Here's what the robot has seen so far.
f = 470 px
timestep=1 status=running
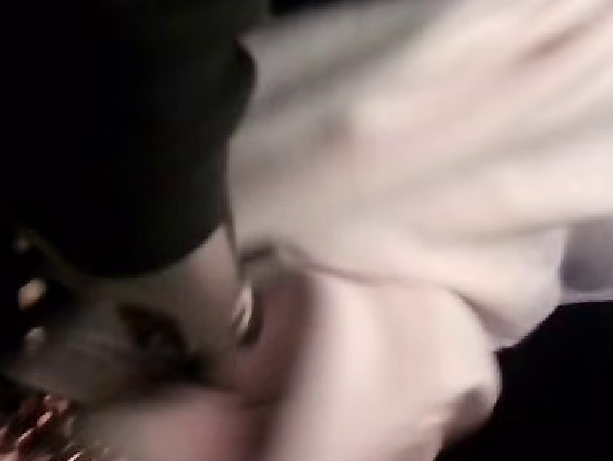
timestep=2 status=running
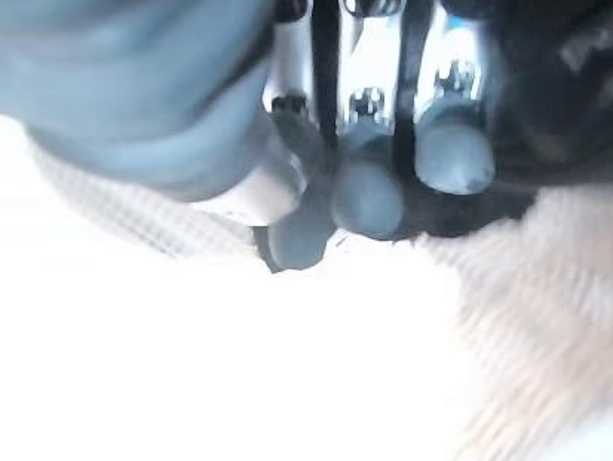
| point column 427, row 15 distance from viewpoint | 10.6 cm |
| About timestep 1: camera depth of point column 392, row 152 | 12.5 cm |
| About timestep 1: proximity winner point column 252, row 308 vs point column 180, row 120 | Point column 180, row 120 |
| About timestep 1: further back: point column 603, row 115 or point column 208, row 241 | Point column 603, row 115 |
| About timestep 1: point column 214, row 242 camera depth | 9.7 cm |
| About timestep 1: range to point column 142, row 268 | 9.2 cm |
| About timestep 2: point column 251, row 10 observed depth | 6.6 cm |
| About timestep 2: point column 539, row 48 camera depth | 10.0 cm |
